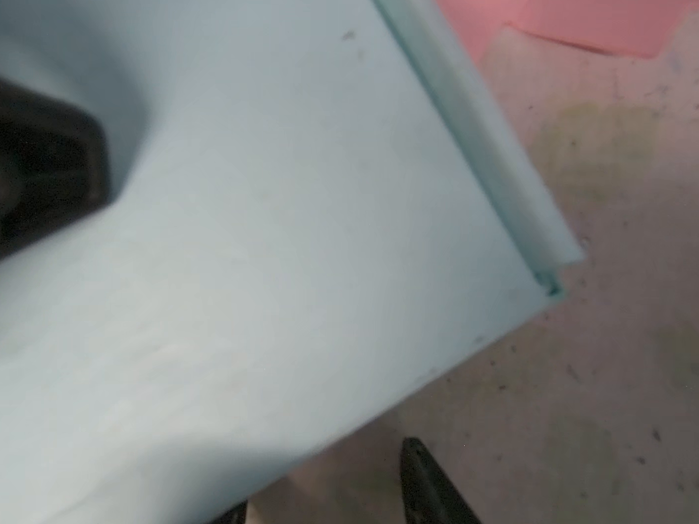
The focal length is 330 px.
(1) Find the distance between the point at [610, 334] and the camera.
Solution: Depth: 105 mm.
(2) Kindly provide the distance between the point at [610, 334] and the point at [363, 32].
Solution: 103 mm or so.
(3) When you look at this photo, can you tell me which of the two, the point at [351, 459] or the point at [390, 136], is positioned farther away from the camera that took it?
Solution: I think the point at [351, 459].
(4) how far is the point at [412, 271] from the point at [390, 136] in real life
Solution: It comes to 24 mm.
